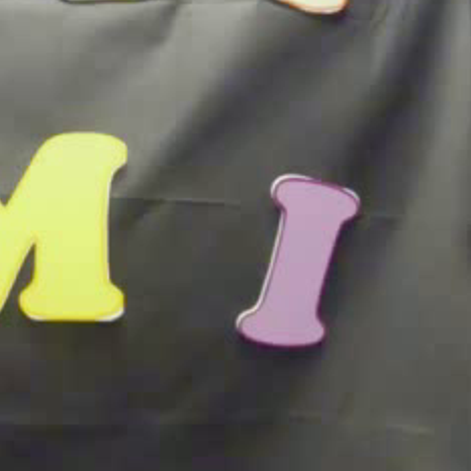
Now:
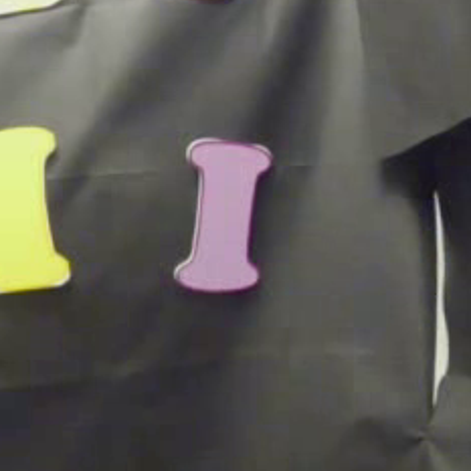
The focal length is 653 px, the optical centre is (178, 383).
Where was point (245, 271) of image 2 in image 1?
[312, 328]
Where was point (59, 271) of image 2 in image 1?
[111, 304]
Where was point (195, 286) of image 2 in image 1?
[256, 337]
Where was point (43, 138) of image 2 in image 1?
[113, 149]
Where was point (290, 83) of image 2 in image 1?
[389, 124]
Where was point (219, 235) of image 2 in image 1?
[290, 285]
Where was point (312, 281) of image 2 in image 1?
[380, 347]
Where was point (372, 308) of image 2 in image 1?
[443, 382]
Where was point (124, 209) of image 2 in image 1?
[191, 241]
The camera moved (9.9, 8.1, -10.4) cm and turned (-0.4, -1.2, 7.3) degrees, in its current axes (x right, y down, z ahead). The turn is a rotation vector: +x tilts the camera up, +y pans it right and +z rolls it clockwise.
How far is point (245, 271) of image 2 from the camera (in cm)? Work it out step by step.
In image 1: (312, 328)
Lens distortion: too large to triangulate
Depth ≈ 107.5 cm
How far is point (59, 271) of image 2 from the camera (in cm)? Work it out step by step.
In image 1: (111, 304)
Lens distortion: too large to triangulate
Depth ≈ 105.6 cm
